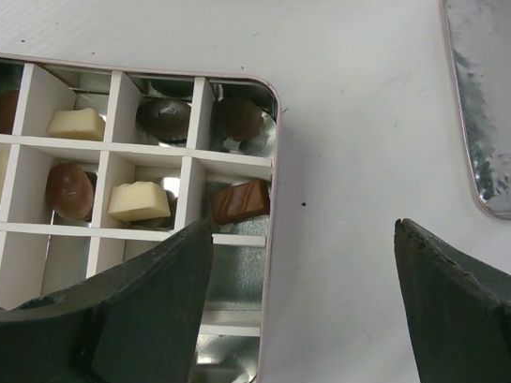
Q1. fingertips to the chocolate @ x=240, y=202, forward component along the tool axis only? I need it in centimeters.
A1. 5.9

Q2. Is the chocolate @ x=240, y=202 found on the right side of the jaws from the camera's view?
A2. No.

